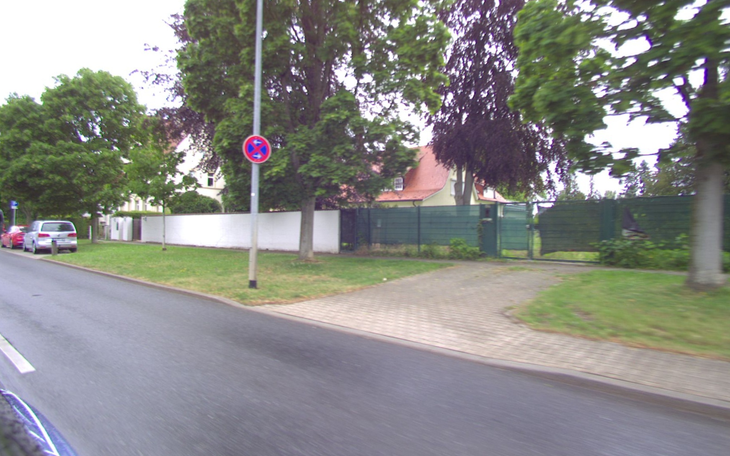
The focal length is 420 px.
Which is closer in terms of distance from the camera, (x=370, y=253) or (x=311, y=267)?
(x=311, y=267)

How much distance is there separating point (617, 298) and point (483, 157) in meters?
24.2

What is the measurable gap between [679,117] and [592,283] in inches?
129

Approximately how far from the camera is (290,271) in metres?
12.1

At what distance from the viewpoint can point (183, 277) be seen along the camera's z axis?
11.2 m

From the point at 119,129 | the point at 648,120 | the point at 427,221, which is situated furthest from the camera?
the point at 119,129

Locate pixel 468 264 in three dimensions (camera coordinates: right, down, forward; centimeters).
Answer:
(310, 106, 1246)

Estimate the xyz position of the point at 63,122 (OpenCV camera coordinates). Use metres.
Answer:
(-17.74, -6.06, 24.74)

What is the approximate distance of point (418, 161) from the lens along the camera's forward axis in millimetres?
11123

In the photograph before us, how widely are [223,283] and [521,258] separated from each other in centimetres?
999

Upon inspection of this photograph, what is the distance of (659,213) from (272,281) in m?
10.1

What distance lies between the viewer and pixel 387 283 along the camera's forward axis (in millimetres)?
9785

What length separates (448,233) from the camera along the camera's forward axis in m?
15.0

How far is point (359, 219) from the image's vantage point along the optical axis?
17.9 m

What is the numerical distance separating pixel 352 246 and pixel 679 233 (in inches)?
469

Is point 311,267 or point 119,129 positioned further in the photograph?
point 119,129

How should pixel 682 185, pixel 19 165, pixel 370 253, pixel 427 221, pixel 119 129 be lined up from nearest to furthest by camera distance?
pixel 427 221, pixel 370 253, pixel 19 165, pixel 119 129, pixel 682 185

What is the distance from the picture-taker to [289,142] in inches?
427

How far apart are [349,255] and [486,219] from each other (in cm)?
655

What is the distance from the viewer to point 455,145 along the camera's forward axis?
27970 millimetres

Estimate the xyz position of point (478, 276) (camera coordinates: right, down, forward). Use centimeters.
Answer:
(271, 113, 999)

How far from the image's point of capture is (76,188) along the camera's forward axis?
2492 cm

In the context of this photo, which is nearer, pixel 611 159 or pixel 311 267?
pixel 611 159
